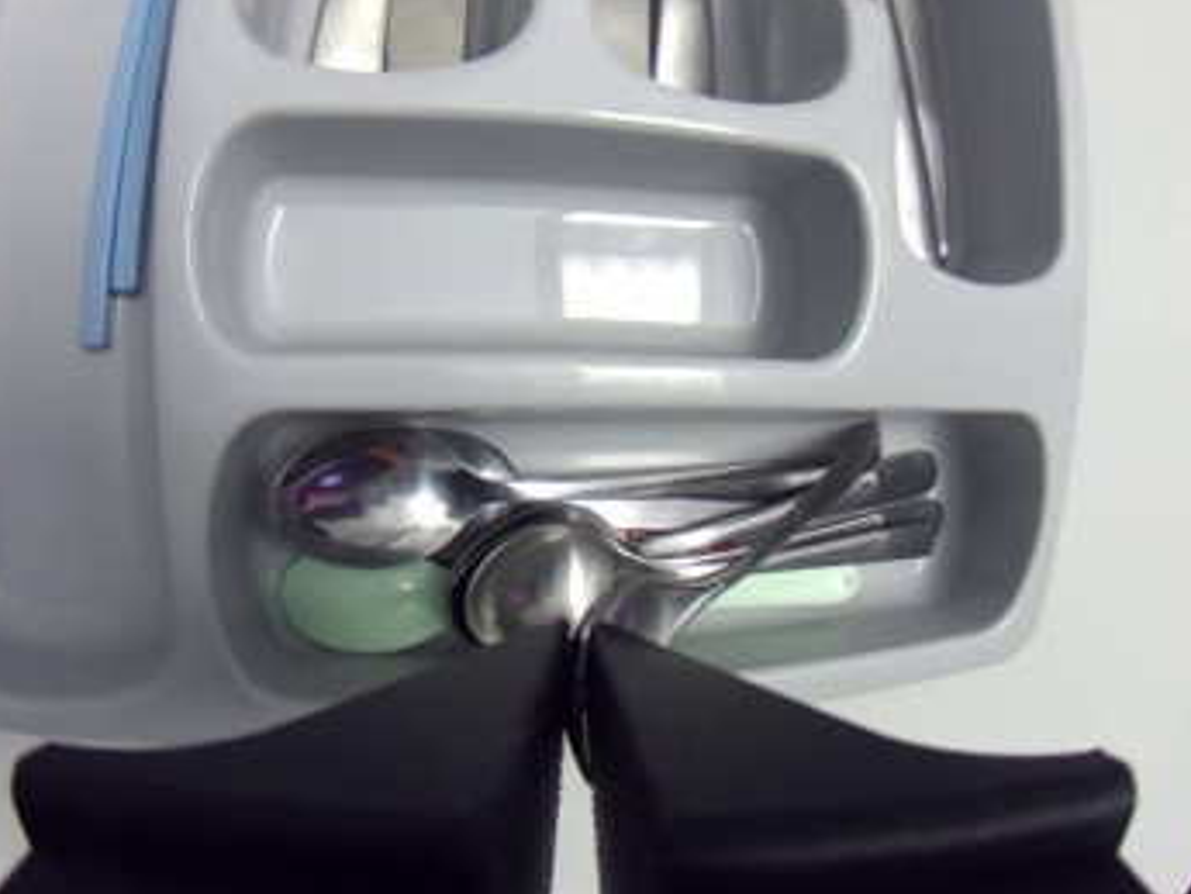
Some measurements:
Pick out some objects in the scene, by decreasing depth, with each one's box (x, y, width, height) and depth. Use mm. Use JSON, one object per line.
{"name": "metal spoon", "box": [449, 497, 497, 93], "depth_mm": 179}
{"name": "light green spoon", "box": [280, 556, 580, 100], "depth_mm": 156}
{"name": "metal spoon", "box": [449, 501, 497, 141], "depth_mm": 155}
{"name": "metal spoon", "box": [273, 428, 552, 138], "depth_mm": 145}

